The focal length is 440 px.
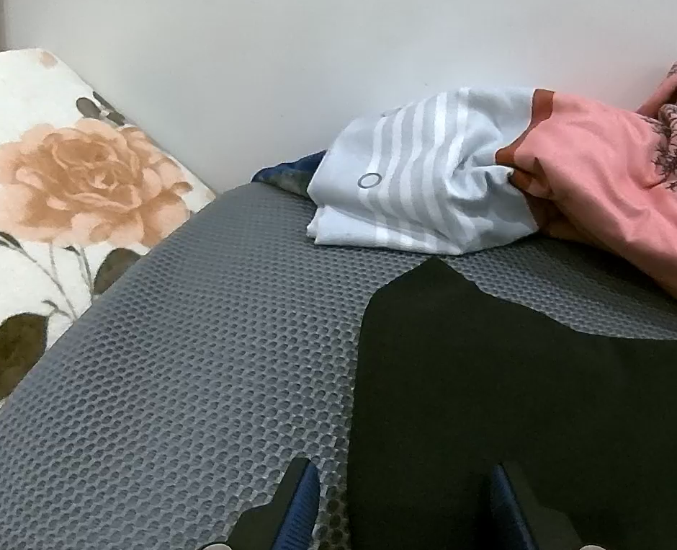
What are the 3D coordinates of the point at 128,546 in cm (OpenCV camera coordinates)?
(-6.6, 7.5, 10.2)

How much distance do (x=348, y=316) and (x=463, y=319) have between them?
0.05 meters

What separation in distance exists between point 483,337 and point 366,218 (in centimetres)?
9.8

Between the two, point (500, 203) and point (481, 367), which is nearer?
point (481, 367)

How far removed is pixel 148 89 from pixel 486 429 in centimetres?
39.6

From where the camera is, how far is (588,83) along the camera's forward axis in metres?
0.26

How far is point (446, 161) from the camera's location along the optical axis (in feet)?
0.71

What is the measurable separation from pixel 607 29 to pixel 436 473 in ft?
1.01

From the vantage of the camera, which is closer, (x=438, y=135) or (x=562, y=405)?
(x=562, y=405)

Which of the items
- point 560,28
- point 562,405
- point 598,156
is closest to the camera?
point 562,405

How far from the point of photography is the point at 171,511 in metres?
0.11

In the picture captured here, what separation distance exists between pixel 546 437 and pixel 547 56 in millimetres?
263

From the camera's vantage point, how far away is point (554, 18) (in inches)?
9.67

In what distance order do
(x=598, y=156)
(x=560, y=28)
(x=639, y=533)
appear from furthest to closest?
(x=560, y=28) > (x=598, y=156) > (x=639, y=533)

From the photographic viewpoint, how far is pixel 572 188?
18.7 cm

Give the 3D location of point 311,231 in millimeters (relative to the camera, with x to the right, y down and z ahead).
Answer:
(-15, -23, 237)

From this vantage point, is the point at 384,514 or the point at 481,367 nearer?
the point at 384,514

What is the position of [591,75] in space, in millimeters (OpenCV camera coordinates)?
(169, -150, 255)

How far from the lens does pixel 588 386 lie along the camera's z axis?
133mm

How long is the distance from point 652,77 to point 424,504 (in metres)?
0.32

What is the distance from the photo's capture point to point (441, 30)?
276 mm

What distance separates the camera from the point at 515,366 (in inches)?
5.68

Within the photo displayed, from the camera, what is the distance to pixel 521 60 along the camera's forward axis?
26.8cm
